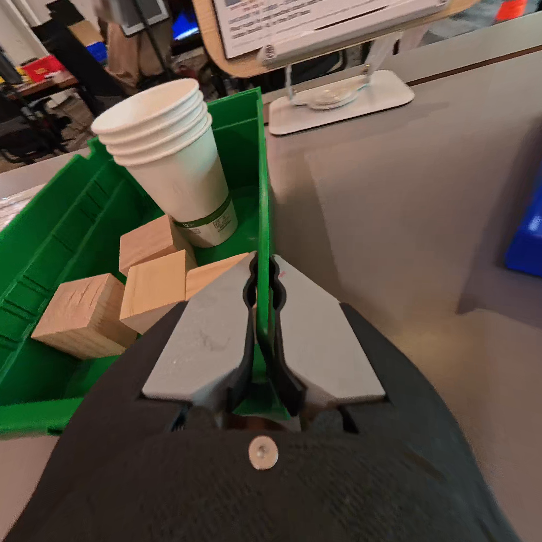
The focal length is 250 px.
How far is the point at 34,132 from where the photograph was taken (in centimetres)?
198.7

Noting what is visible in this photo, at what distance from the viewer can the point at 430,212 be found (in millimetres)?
243

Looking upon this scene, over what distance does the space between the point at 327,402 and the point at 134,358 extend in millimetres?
56

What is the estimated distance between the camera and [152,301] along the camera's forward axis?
0.171 m

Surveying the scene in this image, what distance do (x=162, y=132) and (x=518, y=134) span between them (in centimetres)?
36.6

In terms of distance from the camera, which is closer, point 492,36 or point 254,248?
point 254,248

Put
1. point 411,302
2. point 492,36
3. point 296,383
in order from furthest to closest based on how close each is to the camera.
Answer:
point 492,36
point 411,302
point 296,383

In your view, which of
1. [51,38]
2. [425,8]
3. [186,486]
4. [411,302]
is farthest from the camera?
[51,38]

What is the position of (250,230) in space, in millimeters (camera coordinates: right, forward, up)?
(-22, 269, 42)

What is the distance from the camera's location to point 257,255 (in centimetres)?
12.6

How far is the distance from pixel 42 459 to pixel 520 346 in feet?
1.104

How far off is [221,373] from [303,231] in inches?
8.49

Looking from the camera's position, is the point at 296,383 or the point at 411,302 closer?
the point at 296,383

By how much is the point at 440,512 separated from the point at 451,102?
0.474m

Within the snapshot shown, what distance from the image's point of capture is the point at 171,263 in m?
0.190

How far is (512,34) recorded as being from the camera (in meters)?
0.455

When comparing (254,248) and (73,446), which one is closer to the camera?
(73,446)

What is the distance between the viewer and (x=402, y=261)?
215 mm

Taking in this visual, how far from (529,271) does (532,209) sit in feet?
0.170

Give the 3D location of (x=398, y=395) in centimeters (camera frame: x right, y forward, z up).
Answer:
(3.3, 6.4, -3.2)

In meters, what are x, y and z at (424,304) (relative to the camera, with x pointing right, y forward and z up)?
(0.113, 0.188, -0.026)

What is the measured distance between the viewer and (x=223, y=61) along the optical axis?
32.3 cm

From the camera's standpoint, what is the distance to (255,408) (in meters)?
0.126
